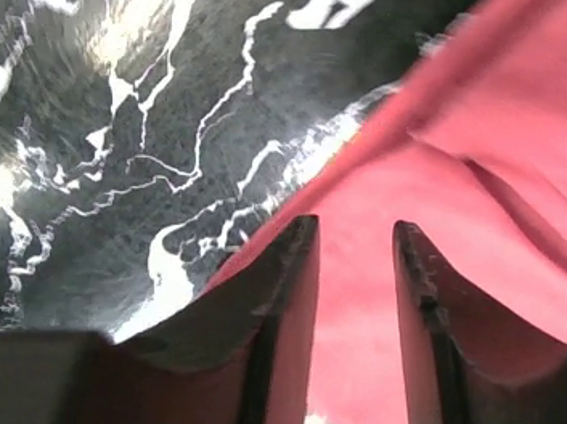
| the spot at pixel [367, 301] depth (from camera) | 21.9 centimetres |
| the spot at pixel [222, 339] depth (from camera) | 8.2 centimetres |
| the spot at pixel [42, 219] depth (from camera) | 23.5 centimetres |
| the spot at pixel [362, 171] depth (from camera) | 19.7 centimetres |
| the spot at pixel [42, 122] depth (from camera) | 21.5 centimetres |
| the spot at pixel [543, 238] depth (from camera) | 19.3 centimetres |
